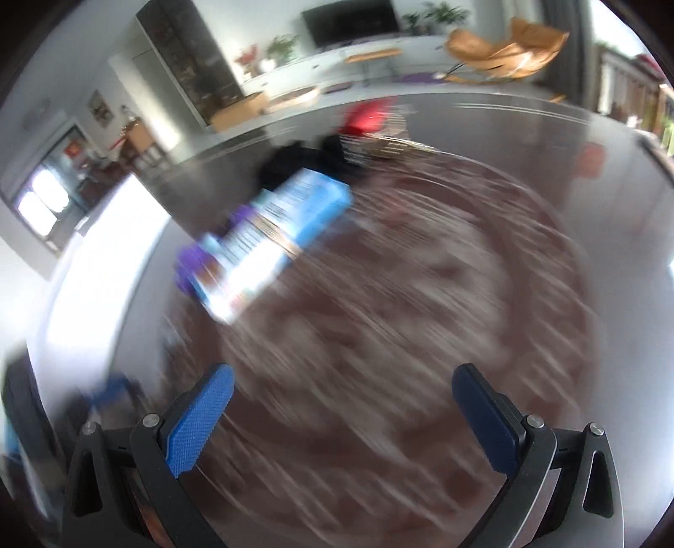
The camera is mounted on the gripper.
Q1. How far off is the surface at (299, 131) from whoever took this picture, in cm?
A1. 33.0 cm

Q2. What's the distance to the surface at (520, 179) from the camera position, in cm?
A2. 17.0 cm

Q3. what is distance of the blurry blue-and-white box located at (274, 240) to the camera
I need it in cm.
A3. 18.6 cm

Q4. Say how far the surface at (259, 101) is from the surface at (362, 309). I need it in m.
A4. 2.956 m

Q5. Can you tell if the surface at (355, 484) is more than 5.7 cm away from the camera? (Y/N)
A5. Y

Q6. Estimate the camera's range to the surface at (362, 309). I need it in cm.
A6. 15.5 cm

